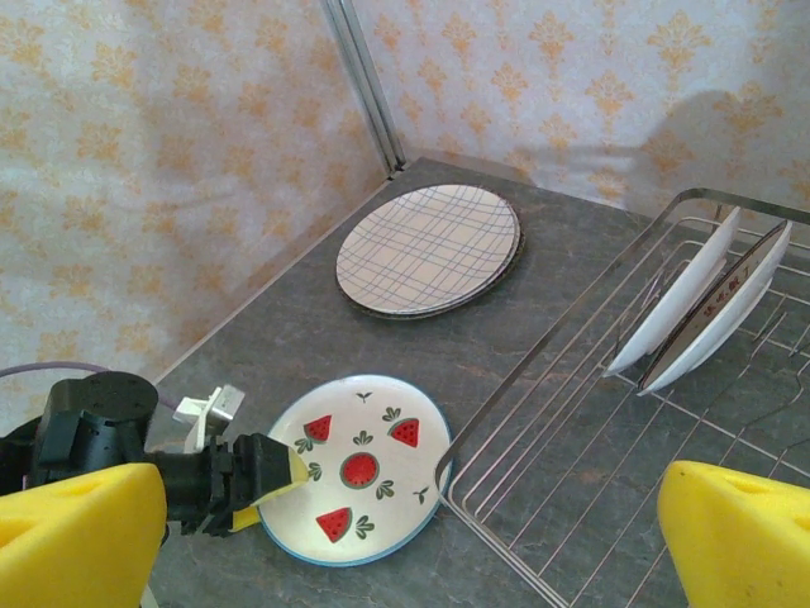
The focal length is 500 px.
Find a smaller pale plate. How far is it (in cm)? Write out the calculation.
Position in the image: (738, 291)
Endpoints: (703, 297), (736, 327)
Size in the image = √((736 - 703)² + (327 - 297)²) = 45 px
Real size ≈ 3.1 cm
Distance from the camera = focal length · real size / size in the image = 500 · 3.1 / 45 = 34.4 cm
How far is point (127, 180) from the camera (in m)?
0.658
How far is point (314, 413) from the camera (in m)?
0.566
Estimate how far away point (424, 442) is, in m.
0.504
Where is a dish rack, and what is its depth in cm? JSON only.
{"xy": [563, 456], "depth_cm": 46.7}
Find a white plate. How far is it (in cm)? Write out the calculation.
Position in the image: (375, 440)
Endpoints: (342, 565), (368, 375)
Size in the image = √((368 - 342)² + (565 - 375)²) = 192 px
Real size ≈ 20.1 cm
Distance from the camera = focal length · real size / size in the image = 500 · 20.1 / 192 = 52.3 cm
